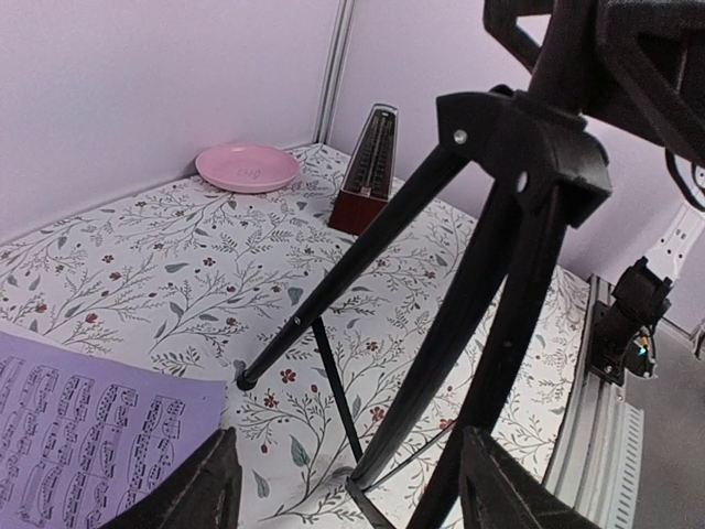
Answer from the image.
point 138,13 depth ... 43 cm
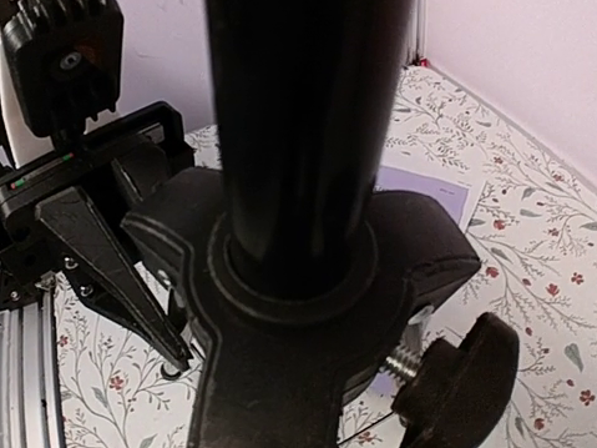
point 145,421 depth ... 35 cm
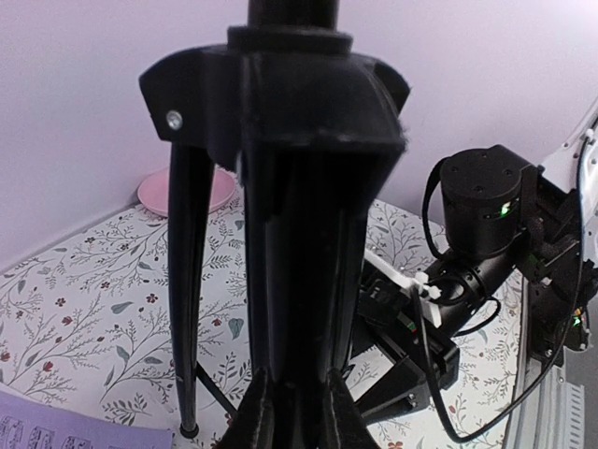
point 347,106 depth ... 5 cm
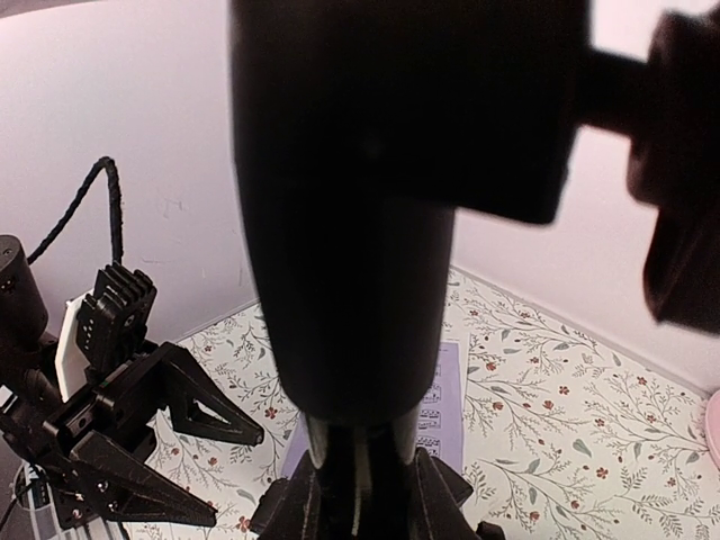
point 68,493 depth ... 33 cm
